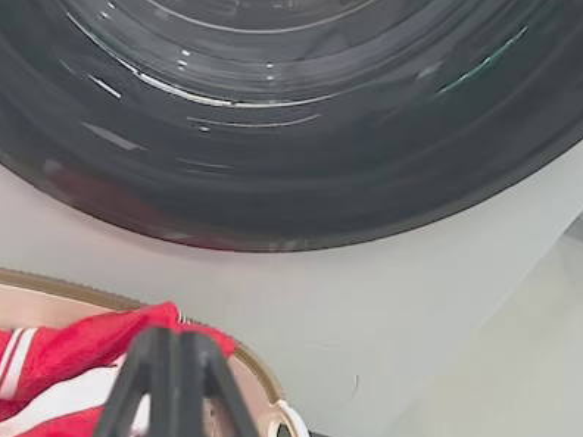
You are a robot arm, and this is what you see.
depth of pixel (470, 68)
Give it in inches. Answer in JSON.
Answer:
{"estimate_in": 16.8}
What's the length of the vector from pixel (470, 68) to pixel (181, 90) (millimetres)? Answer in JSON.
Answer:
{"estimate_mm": 168}
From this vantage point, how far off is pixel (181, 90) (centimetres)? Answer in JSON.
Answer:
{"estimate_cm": 45.1}
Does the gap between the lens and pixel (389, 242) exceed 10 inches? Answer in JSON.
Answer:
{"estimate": true}
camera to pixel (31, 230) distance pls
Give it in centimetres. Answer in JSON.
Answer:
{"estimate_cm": 50.3}
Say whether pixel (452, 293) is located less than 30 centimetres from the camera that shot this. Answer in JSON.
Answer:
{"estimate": false}
